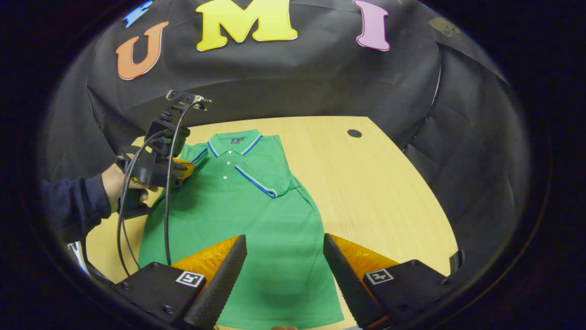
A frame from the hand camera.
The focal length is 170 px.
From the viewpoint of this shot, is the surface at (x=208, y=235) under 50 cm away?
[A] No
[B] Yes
[B]
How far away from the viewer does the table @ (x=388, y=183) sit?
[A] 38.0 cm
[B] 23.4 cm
[A]
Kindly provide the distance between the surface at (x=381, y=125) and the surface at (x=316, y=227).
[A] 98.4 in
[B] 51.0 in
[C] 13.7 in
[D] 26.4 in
[D]
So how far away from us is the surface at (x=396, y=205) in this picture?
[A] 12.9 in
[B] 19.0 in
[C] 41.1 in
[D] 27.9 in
[A]
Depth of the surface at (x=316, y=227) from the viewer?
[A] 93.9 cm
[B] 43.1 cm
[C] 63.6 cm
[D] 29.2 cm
[D]
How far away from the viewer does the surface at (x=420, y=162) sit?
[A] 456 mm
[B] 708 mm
[B]
